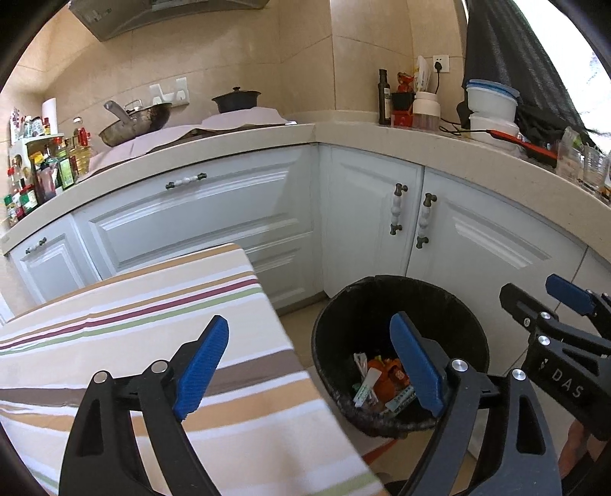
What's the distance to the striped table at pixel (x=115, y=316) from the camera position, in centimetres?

Roughly 24.7 centimetres from the viewpoint.

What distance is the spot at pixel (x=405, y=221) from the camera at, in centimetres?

Its depth is about 48.5 centimetres.

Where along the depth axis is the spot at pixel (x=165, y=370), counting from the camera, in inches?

The depth is 2.6 inches.

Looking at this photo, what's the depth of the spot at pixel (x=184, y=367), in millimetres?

About 70 millimetres.

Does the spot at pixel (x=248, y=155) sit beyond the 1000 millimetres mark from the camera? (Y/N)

N

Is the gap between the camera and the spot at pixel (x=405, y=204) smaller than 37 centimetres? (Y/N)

N

